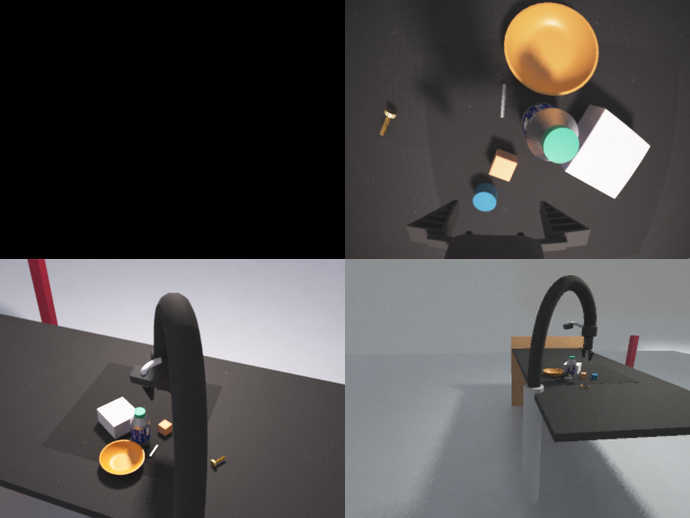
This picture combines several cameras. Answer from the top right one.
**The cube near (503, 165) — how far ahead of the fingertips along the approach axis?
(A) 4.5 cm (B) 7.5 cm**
(B)

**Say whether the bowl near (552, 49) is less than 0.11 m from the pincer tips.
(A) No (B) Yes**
(A)

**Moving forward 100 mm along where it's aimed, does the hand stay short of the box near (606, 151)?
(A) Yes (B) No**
(B)

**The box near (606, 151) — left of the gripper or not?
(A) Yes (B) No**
(B)

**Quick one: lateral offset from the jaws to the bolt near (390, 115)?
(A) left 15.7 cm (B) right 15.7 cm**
(A)

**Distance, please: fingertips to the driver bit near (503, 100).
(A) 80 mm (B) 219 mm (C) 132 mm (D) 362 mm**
(C)

